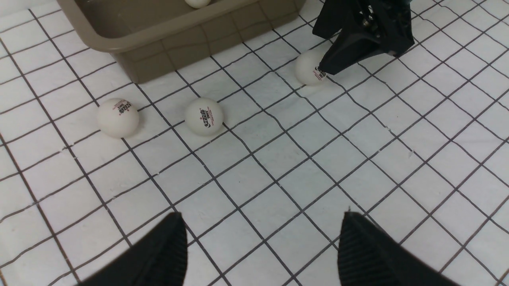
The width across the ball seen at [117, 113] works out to 3.9 centimetres.
